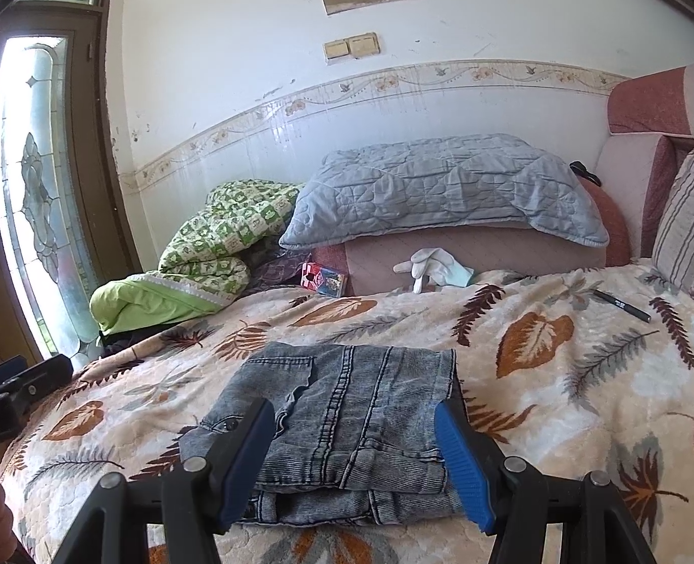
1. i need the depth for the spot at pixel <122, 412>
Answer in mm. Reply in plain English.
362 millimeters from the camera.
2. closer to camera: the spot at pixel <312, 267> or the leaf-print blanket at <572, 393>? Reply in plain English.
The leaf-print blanket at <572, 393> sits closer.
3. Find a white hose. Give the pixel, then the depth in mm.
I can't answer that: there isn't a white hose in the photo.
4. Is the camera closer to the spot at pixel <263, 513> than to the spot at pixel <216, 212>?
Yes.
